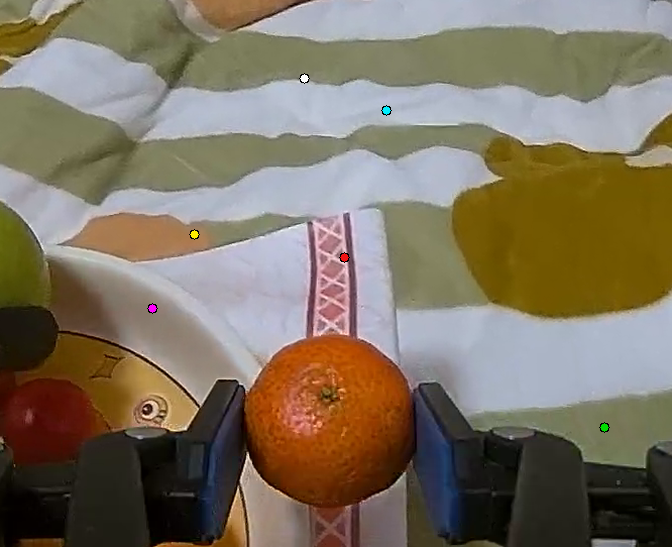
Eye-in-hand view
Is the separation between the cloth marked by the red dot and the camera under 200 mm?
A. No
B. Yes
A
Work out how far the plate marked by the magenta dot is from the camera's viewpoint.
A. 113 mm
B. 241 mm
B
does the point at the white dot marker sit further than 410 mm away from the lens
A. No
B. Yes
B
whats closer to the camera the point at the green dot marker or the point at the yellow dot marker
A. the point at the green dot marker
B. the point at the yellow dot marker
A
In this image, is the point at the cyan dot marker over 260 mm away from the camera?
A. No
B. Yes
B
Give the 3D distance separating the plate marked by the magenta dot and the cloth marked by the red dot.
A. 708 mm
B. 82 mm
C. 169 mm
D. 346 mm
B
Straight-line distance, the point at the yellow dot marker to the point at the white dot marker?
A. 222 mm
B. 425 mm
A
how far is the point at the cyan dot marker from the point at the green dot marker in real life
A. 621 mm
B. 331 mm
B
